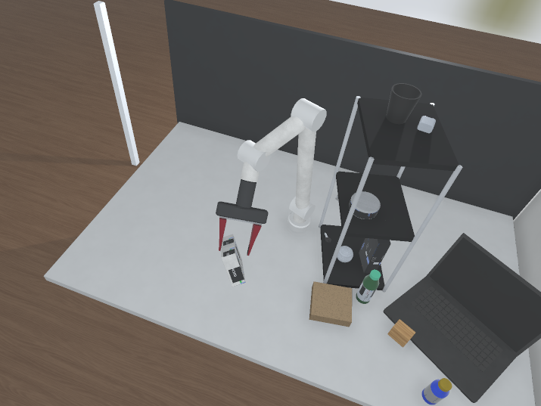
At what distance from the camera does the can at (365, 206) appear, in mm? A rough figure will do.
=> 1098 mm.
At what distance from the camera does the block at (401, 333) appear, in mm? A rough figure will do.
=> 1133 mm.
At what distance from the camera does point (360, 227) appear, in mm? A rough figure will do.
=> 1087 mm.
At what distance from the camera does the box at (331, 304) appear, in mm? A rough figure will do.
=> 1195 mm.
